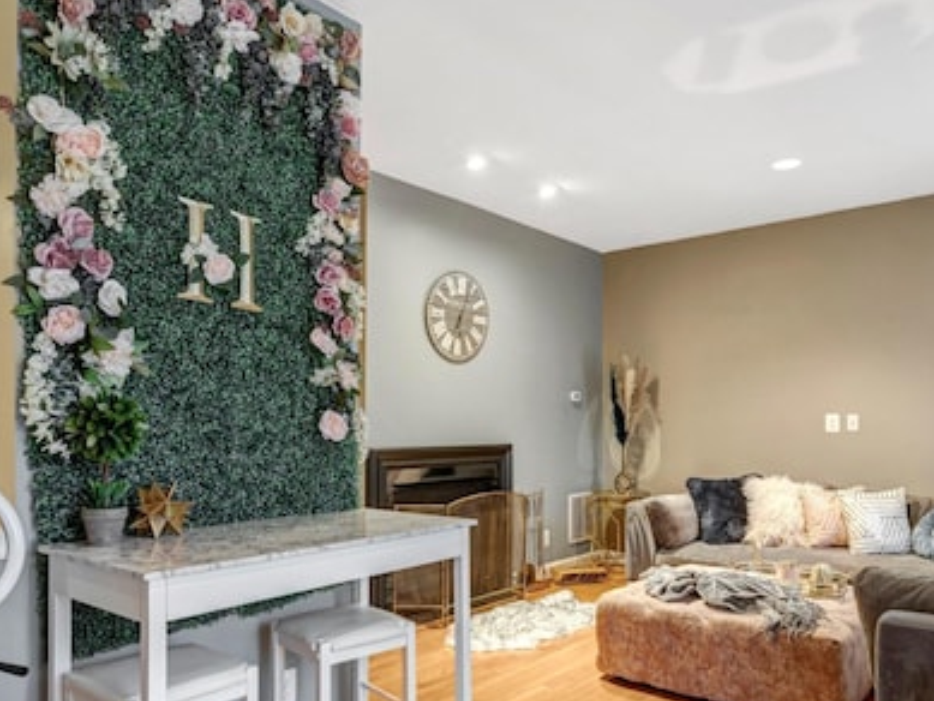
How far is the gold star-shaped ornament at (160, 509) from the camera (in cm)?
193.5
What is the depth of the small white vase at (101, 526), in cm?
182.0
